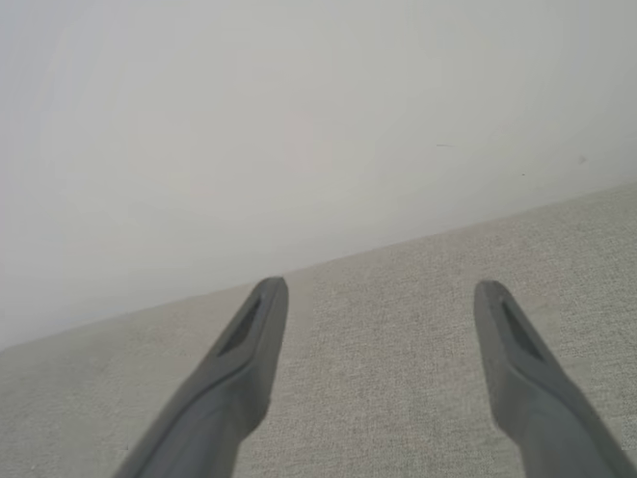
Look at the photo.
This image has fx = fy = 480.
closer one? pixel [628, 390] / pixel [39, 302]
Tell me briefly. From the camera's viewpoint, the closer of pixel [628, 390] and pixel [39, 302] is pixel [628, 390].
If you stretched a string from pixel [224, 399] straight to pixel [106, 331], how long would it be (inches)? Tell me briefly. Measured in 3D, the distance from pixel [224, 399] to pixel [106, 331] is 18.3 in.
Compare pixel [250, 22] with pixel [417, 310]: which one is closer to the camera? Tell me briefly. Of pixel [250, 22] and pixel [417, 310], nearest the camera position is pixel [417, 310].
